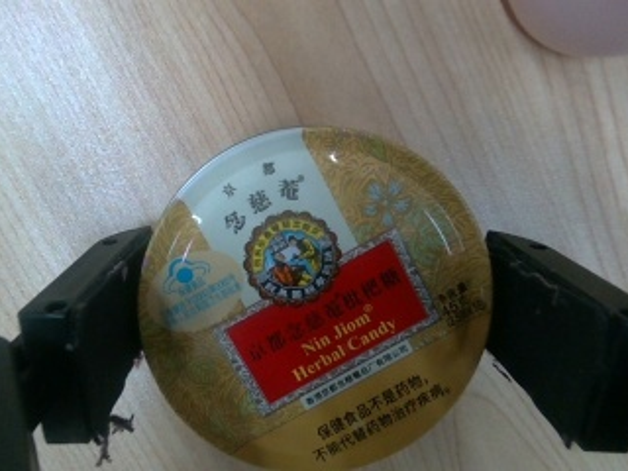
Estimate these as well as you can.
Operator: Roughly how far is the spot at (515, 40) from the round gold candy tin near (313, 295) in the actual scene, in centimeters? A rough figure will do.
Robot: Around 8cm, point to point.
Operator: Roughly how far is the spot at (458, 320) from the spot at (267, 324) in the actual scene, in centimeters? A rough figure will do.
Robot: Around 3cm, point to point.
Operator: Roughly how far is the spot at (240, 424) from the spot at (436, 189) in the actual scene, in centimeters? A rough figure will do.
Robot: Around 5cm, point to point.
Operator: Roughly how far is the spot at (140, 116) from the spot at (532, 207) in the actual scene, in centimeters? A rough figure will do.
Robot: Around 10cm, point to point.
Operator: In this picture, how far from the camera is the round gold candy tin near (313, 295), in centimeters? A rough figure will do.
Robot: Roughly 8cm from the viewpoint.
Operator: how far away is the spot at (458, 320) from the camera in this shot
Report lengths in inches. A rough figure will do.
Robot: Estimated at 3in.
